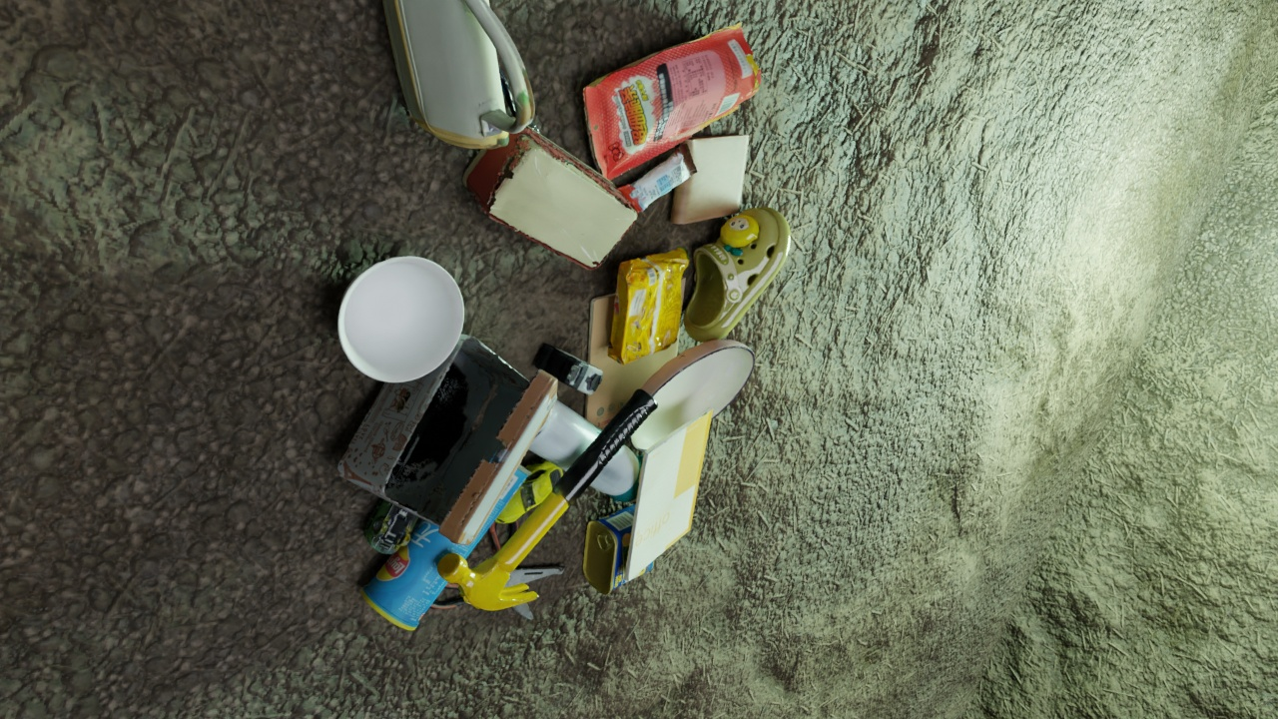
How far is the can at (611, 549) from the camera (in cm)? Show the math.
Edges: (611, 513), (607, 594)
Actual size parallel to the image plane: about 10.7 cm
Apparent size = sqrt((611 - 607)^2 + (594 - 513)^2) = 81 px
Focal length: about 920 px
Distance = focal length * actual size / apparent size = 920 * 10.7 / 81 = 121.5 cm
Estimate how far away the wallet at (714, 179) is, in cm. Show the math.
Edges: (709, 137), (709, 219)
Actual size parallel to the image plane: about 9.9 cm
Apparent size = 219 - 137 = 82 px
Distance = focal length * actual size / apparent size = 920 * 9.9 / 82 = 111.1 cm
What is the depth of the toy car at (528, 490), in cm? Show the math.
Edges: (546, 461), (509, 524)
Actual size parallel to the image plane: about 8.5 cm
Apparent size = sqrt((546 - 509)^2 + (524 - 461)^2) = 73 px
Distance = focal length * actual size / apparent size = 920 * 8.5 / 73 = 107.1 cm
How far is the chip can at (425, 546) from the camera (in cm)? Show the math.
Edges: (521, 467), (401, 628)
Actual size parallel to the image plane: about 21.9 cm
Apparent size = sqrt((521 - 401)^2 + (628 - 467)^2) = 201 px
Distance = focal length * actual size / apparent size = 920 * 21.9 / 201 = 100.2 cm
